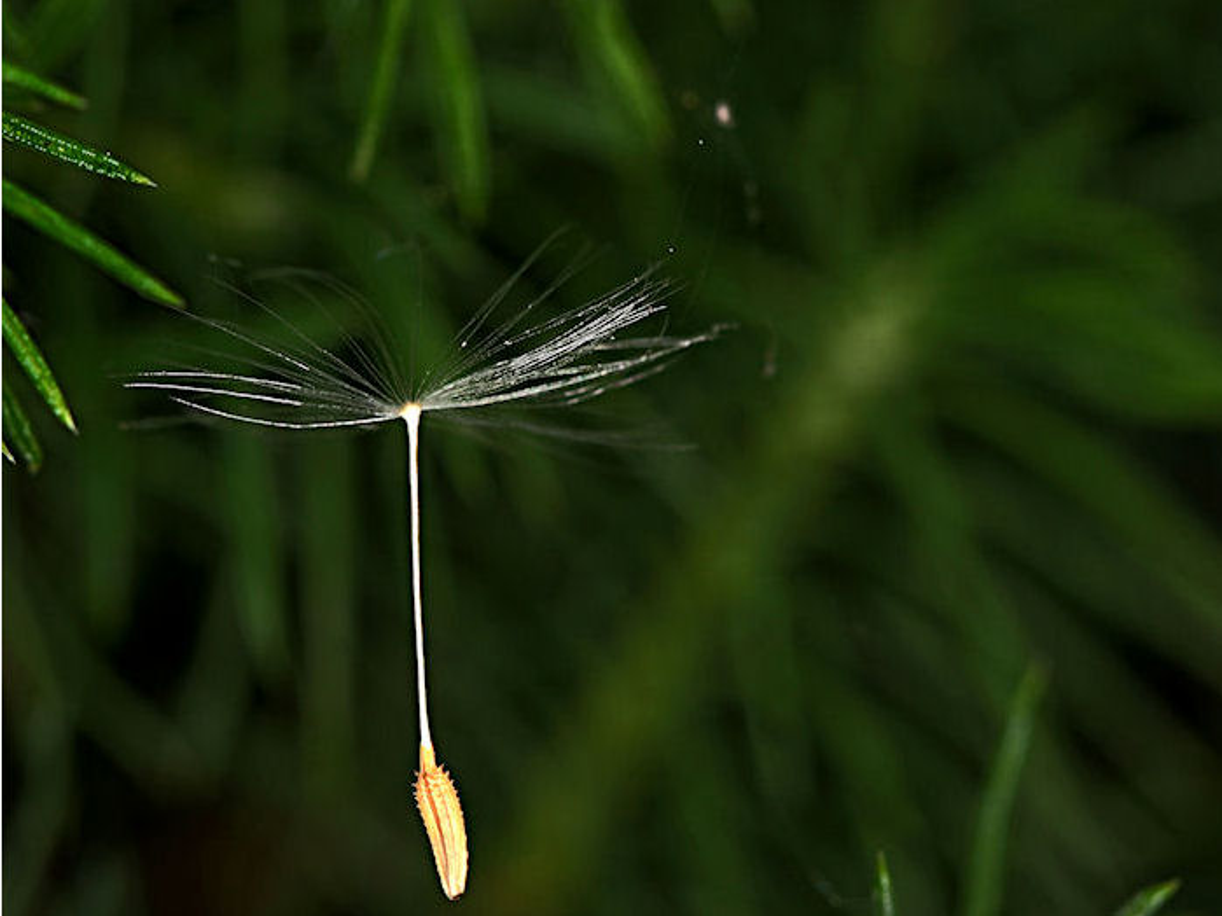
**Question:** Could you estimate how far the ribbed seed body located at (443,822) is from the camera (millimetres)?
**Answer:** roughly 59 mm

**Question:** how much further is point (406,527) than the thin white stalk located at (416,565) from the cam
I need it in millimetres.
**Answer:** roughly 31 mm

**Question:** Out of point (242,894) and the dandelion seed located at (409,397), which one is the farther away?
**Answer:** point (242,894)

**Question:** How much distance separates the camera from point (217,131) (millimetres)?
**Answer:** roughly 85 mm

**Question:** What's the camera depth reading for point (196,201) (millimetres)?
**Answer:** roughly 83 mm

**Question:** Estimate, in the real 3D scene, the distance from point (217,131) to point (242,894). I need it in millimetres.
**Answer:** roughly 32 mm

